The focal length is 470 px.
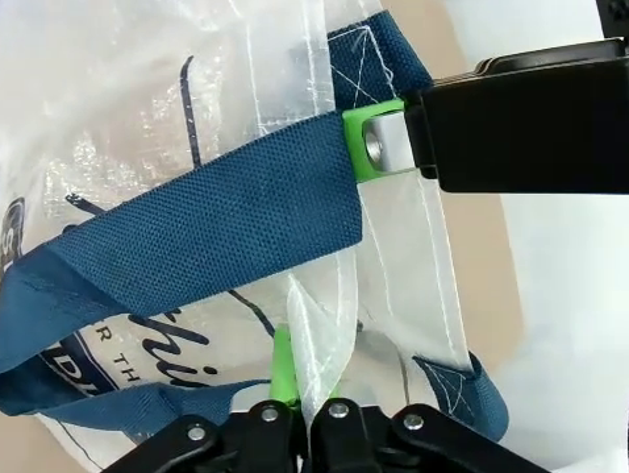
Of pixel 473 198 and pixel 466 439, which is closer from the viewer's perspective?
pixel 466 439

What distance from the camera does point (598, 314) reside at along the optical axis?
2.774 feet

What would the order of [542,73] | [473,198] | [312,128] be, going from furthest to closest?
1. [473,198]
2. [312,128]
3. [542,73]

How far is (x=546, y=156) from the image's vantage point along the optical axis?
0.302 feet

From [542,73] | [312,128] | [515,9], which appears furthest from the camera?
[515,9]

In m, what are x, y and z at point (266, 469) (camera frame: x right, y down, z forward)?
(-0.010, 0.047, 0.089)

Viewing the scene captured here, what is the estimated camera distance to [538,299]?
93.7 centimetres

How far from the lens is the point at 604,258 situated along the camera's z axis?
816mm

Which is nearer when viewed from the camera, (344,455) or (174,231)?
(344,455)

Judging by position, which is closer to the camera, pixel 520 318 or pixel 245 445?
pixel 245 445

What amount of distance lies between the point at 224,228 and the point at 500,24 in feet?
3.454

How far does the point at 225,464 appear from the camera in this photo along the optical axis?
99mm

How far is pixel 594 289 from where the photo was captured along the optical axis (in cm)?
84.4

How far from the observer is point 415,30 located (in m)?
0.647

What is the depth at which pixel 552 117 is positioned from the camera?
0.290ft

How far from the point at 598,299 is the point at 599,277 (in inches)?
1.94

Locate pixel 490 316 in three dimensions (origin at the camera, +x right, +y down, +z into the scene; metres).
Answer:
(0.283, 0.129, 0.722)

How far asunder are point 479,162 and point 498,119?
0.038ft

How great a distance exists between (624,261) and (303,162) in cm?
89.1

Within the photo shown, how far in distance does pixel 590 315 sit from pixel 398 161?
36.70 inches

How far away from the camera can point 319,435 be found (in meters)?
0.102

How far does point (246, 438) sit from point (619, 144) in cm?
10.0

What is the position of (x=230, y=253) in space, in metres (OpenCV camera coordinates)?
(-0.025, 0.005, 0.138)
